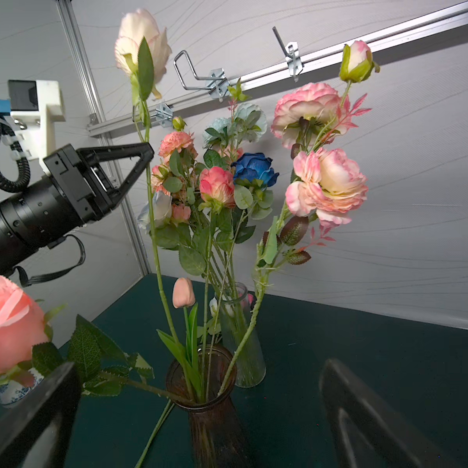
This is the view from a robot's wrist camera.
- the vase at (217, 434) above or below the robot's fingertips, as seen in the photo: below
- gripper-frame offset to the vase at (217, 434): right: 0.028 meters / down: 0.310 meters / forward: 0.143 meters
